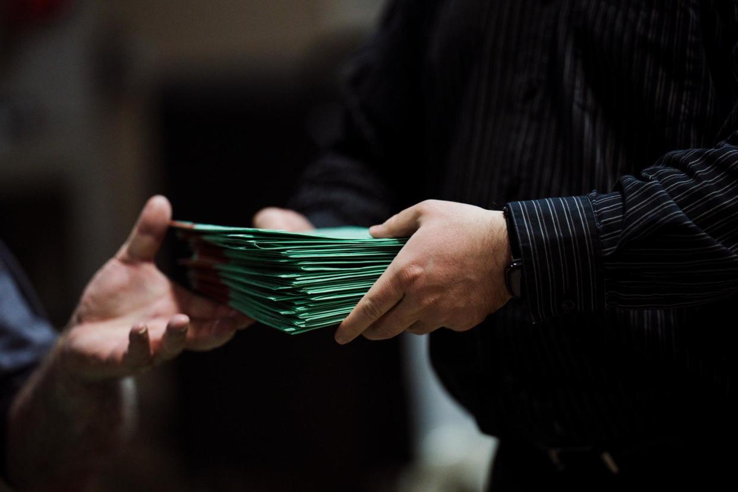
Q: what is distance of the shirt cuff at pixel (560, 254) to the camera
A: around 86.0 cm
